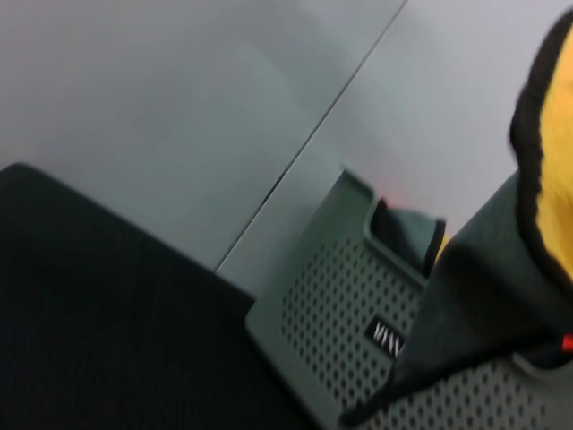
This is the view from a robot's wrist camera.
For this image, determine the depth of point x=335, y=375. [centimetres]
47.0
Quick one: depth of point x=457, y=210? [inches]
27.5
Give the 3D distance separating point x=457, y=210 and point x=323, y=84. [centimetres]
23.9
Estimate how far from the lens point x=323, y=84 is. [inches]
24.8
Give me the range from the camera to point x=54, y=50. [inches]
22.4
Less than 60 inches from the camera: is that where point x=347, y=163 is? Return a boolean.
true
